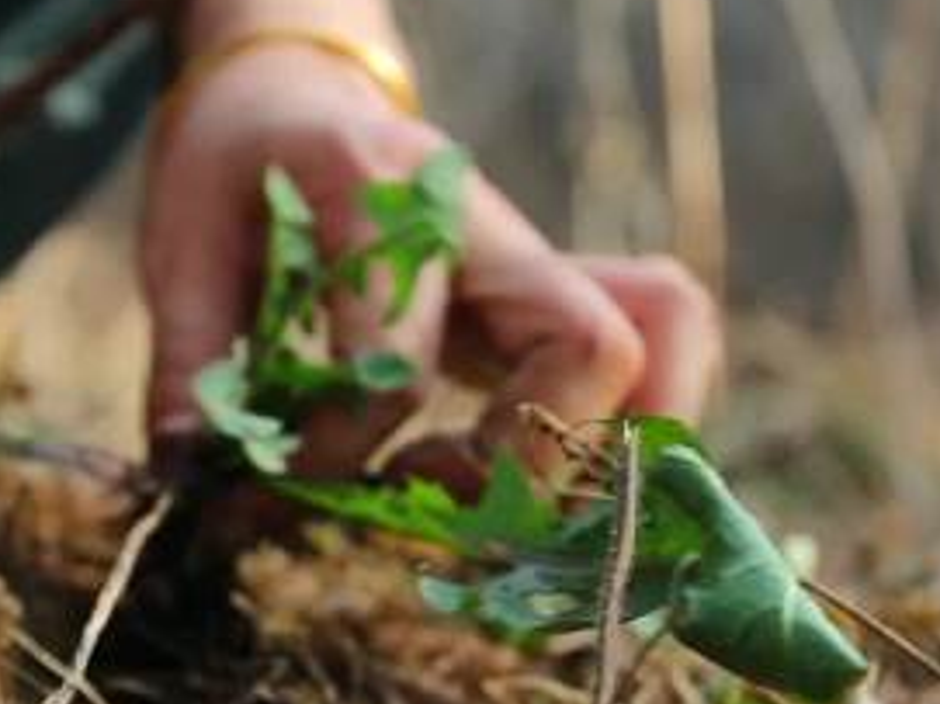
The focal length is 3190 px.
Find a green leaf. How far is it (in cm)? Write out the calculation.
Pixel: (667, 573)
Endpoints: (286, 483), (861, 657)
Apparent size = √((861 − 286)² + (657 − 483)²) = 601 px
Actual size ≈ 11.3 cm
Distance from the camera = focal length × actual size ÷ apparent size = 3190 × 11.3 ÷ 601 = 60.0 cm
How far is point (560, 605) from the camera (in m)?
0.624
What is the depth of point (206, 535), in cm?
77.1
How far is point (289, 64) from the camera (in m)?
0.835
